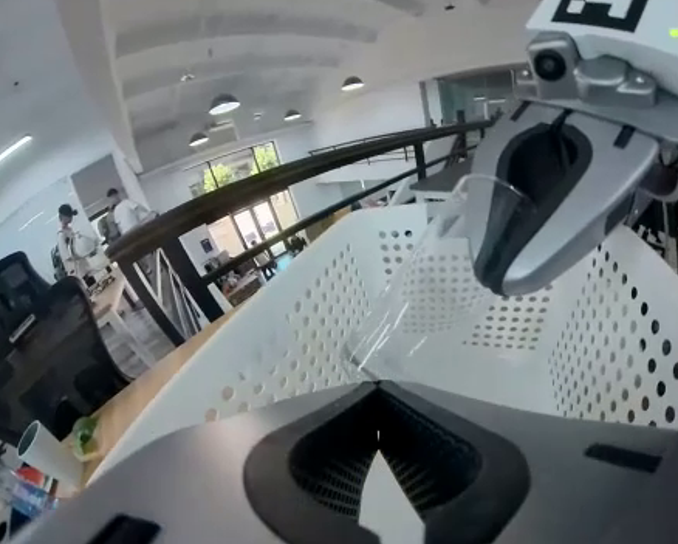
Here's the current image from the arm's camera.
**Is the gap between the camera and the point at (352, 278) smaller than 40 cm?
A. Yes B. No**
A

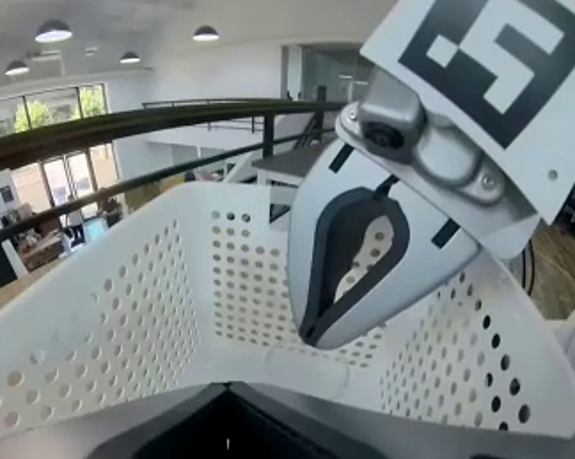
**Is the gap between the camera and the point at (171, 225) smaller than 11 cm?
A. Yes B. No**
B

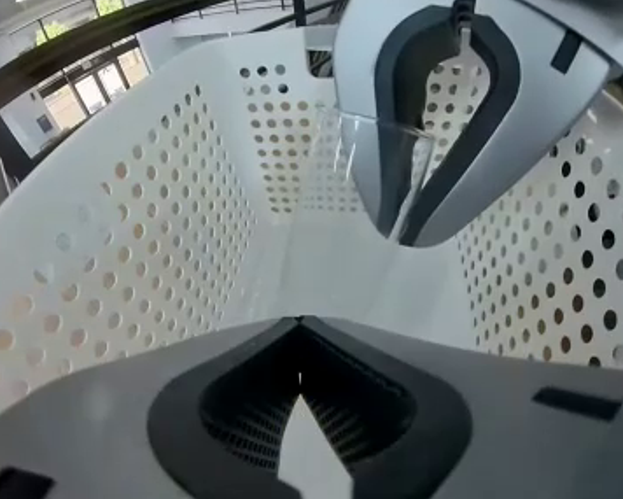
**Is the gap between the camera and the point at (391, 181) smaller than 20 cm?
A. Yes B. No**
A

